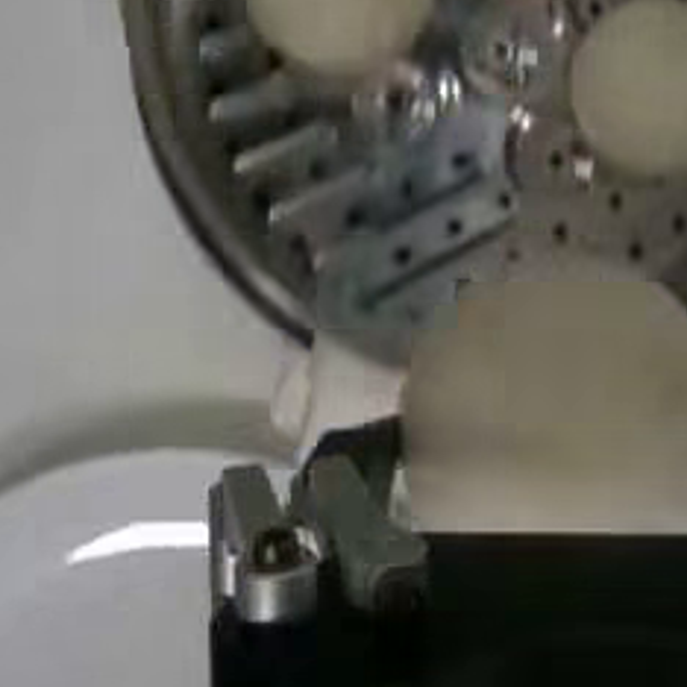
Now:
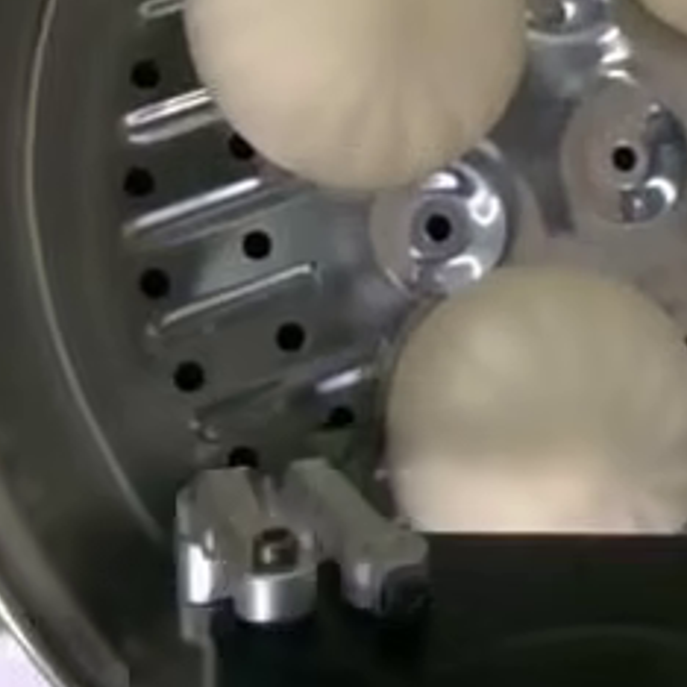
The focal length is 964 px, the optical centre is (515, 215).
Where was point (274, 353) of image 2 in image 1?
[309, 181]
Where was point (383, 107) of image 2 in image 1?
[365, 9]
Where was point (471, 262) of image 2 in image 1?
[419, 115]
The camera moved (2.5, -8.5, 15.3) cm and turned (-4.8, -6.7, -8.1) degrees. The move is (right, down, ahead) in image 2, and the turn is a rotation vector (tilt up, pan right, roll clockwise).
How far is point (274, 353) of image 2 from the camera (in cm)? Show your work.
In image 1: (309, 181)
Lens distortion: small
With the camera's turn undone = (309, 181) rotated by (4.8, 6.7, 8.1) degrees = (436, 81)
Shift in y = 81 - 353 = -272 px
Pixels from centre = 81 - 215 = -134 px
Depth = (focal length × move down - pixels from centre × move ahead) / shift = (964 × (-8.5) - (-134) × 15.3) / (-272) = (-8194 - (-2050.2)) / (-272) = -6143.8 / (-272) = 22.6 cm
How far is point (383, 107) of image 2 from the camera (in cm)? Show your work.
In image 1: (365, 9)
Lens distortion: small
With the camera's turn undone = (365, 9) rotated by (4.8, 6.7, 8.1) degrees = (513, -86)
Shift in y = -86 - 107 = -193 px
Pixels from centre = -86 - 215 = -301 px
Depth = (focal length × move down - pixels from centre × move ahead) / shift = (964 × (-8.5) - (-301) × 15.3) / (-193) = (-8194 - (-4605.3)) / (-193) = -3588.7 / (-193) = 18.6 cm
